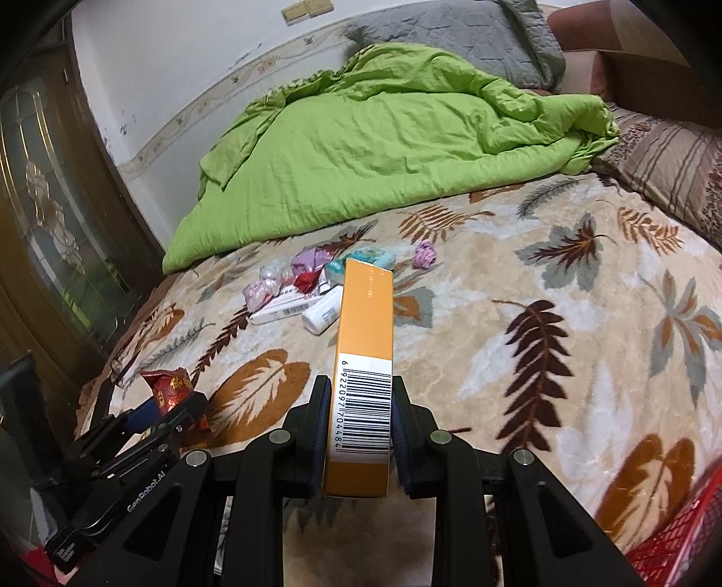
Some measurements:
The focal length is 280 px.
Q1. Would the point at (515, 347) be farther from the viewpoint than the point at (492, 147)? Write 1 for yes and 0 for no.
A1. 0

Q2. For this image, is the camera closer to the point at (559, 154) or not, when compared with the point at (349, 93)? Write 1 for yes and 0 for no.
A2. 1

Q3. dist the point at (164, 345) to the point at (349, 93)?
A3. ~806 mm

